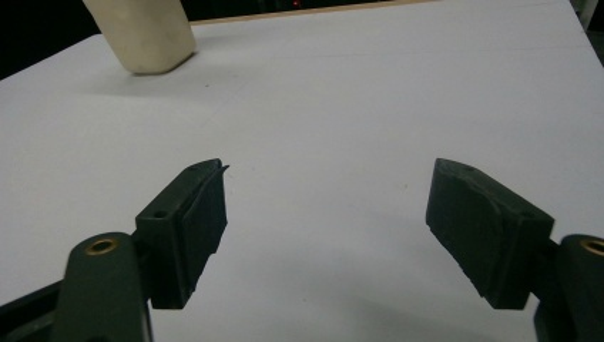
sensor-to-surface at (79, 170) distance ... 249 mm.
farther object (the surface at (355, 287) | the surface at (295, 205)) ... The surface at (295, 205).
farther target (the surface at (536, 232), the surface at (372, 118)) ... The surface at (372, 118).
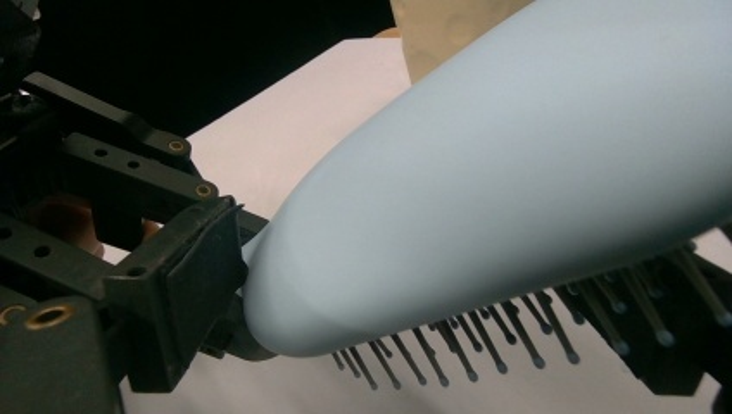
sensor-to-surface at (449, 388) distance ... 152 mm.
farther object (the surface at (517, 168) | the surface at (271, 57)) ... The surface at (271, 57).
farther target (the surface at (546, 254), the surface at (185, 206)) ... The surface at (185, 206).
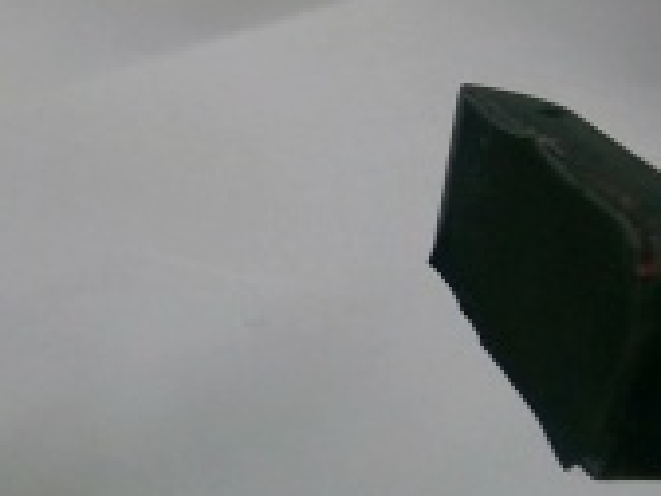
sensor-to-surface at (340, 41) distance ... 282 mm.
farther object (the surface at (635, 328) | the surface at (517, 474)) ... The surface at (517, 474).
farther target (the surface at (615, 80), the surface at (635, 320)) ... The surface at (615, 80).
